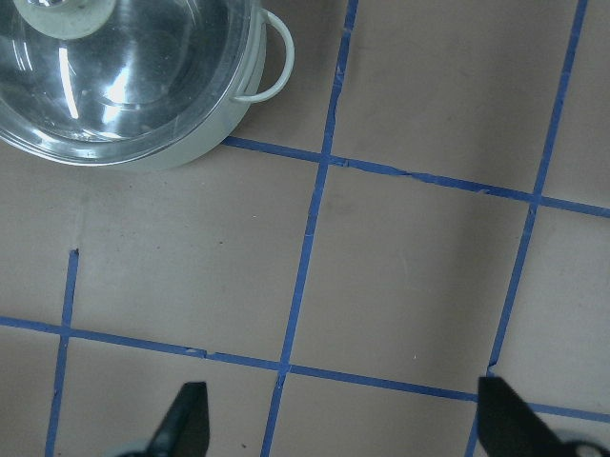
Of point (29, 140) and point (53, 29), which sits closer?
point (53, 29)

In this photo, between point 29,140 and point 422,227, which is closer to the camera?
point 29,140

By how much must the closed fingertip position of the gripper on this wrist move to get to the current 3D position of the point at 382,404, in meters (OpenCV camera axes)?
(0.076, 0.146, 0.353)

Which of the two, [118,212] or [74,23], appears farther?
[118,212]

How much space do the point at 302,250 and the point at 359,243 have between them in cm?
6.3

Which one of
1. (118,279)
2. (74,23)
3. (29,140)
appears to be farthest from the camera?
(118,279)

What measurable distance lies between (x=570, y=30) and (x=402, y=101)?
0.190m

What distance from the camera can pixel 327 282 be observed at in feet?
1.609

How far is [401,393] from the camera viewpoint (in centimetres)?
51.2

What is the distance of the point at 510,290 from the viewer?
1.637 ft

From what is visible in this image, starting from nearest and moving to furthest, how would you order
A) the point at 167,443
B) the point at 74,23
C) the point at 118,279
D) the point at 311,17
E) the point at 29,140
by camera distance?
1. the point at 167,443
2. the point at 74,23
3. the point at 29,140
4. the point at 311,17
5. the point at 118,279

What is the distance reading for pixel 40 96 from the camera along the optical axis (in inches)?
13.62

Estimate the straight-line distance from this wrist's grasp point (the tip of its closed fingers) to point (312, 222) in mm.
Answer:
327

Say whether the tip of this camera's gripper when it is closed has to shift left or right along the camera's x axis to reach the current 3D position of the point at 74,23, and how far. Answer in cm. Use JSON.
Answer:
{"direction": "left", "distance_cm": 16.4}

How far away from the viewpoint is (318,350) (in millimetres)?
502

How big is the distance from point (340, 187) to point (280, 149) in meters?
0.076

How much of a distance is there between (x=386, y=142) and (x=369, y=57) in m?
0.089

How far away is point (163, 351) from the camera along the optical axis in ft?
1.628

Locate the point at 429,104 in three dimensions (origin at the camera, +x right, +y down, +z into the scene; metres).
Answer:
(0.129, -0.131, 0.467)

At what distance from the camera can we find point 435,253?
0.490 meters

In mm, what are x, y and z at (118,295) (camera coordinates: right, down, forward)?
(-206, 73, 485)

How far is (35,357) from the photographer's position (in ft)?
1.615

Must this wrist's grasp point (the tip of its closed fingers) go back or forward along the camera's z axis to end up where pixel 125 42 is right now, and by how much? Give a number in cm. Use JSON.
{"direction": "forward", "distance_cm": 18.5}

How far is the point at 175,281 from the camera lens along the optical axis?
19.10 inches

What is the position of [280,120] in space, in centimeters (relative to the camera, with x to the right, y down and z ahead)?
(-2.8, -11.4, 46.5)

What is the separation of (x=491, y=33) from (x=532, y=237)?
223 millimetres

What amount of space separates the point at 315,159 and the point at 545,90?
25.4 cm
